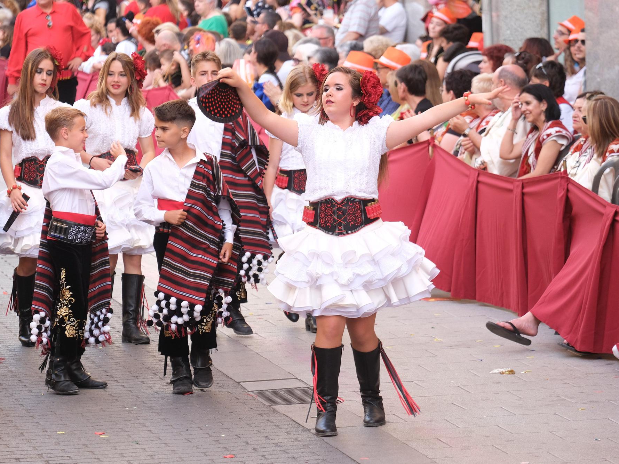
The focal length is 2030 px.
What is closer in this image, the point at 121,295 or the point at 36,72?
the point at 36,72

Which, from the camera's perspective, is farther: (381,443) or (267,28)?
(267,28)

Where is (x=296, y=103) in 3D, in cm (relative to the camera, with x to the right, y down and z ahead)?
(-10, -99, 1562)

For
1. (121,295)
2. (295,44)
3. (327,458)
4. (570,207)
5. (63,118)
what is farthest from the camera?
(295,44)

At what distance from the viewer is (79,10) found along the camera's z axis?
43.3 metres

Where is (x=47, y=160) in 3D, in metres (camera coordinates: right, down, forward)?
(-1.73, -0.48, 13.46)

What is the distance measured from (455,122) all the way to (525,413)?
25.4 ft

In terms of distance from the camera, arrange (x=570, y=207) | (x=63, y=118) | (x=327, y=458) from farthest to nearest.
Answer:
(x=570, y=207) > (x=63, y=118) > (x=327, y=458)

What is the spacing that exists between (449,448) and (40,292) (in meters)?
3.20

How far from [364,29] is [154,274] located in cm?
959

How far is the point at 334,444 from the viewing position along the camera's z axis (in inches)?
407

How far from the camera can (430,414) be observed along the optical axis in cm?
1135

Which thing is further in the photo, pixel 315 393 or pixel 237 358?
pixel 237 358

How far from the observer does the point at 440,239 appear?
17837 mm

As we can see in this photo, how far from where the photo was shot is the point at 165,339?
12.3 metres

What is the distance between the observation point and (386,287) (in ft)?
34.9

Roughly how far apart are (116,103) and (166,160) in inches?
121

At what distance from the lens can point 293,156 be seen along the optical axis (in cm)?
1555

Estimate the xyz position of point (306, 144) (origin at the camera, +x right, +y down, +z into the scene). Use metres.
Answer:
(-0.02, -0.47, 10.98)

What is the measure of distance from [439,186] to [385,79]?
4303 millimetres

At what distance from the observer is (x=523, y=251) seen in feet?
51.7

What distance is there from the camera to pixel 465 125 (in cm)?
1882

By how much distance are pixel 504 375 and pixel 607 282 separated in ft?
3.46
